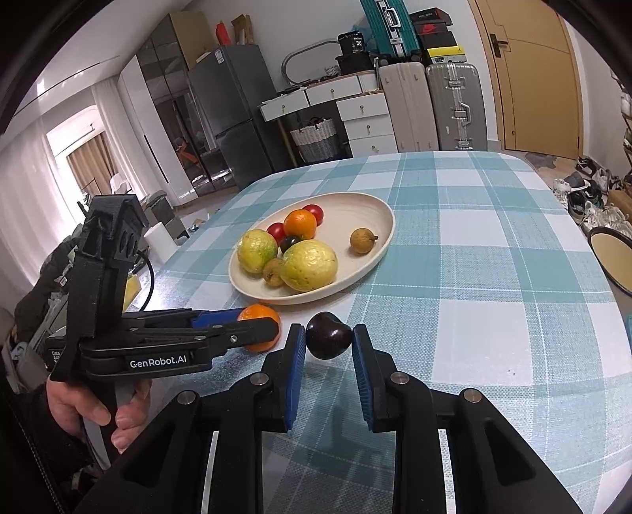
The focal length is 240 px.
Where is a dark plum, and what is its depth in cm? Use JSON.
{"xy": [329, 335], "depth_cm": 12.8}
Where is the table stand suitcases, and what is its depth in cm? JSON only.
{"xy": [456, 105], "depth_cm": 119.3}
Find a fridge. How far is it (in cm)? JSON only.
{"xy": [232, 107], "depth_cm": 176.7}
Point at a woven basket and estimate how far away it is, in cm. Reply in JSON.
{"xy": [316, 139], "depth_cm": 180.5}
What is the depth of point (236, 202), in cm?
57.7
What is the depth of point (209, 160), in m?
2.569
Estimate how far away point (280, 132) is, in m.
2.076
